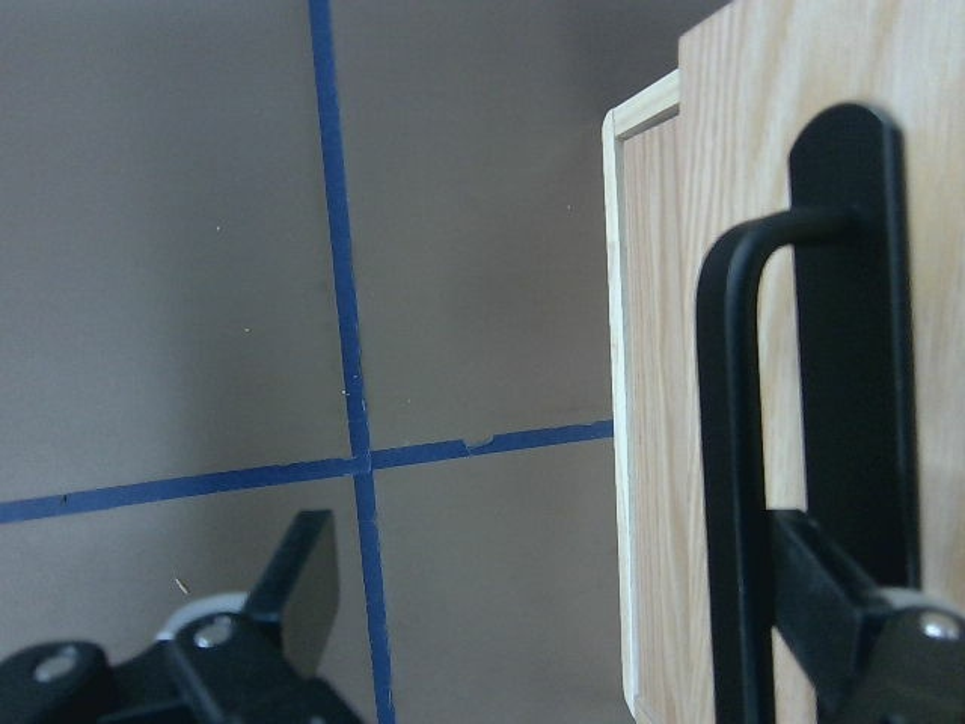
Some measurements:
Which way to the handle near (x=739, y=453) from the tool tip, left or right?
right
